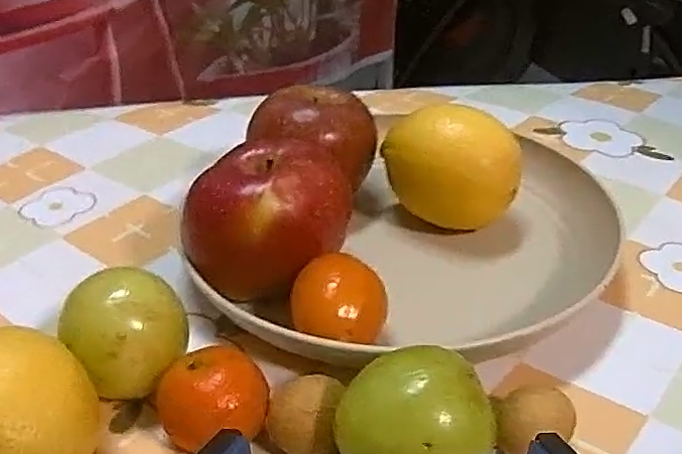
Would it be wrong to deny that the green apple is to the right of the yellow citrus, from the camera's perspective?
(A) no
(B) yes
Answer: (B)
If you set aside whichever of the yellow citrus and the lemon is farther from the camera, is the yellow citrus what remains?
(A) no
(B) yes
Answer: (B)
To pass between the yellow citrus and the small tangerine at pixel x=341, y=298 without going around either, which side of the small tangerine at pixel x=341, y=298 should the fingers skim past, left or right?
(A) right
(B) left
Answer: (B)
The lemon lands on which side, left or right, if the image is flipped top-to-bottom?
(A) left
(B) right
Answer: (B)
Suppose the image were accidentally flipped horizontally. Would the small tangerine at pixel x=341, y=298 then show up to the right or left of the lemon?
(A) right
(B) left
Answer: (A)
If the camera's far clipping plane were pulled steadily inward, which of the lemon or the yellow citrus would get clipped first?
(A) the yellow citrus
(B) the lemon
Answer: (B)
